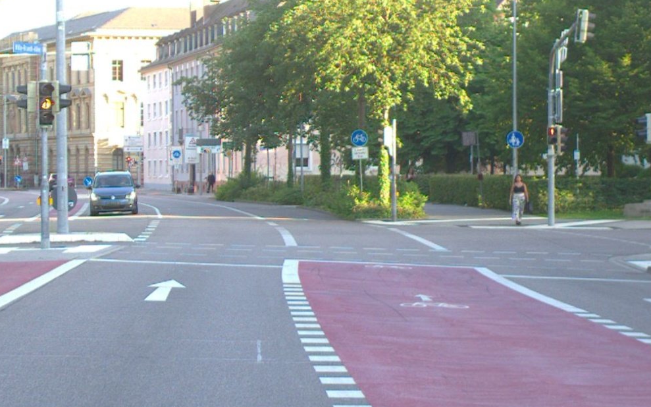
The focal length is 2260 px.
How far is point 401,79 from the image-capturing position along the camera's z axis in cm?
7655

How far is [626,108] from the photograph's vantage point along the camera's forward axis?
3042 inches

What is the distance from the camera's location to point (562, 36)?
262ft

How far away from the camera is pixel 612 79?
255ft

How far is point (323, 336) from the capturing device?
20173 millimetres

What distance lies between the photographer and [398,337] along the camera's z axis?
2033 centimetres

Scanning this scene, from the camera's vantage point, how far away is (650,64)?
76.6m

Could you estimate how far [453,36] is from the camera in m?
74.5

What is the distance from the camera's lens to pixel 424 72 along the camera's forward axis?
7446 cm
